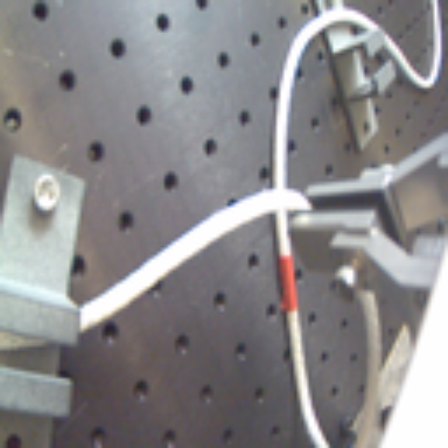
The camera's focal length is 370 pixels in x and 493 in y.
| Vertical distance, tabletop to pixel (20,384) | 2.8 cm |
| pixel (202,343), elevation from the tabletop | 0.0 cm |
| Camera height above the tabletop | 14.3 cm |
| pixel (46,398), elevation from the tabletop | 2.8 cm |
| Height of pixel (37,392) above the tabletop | 2.8 cm |
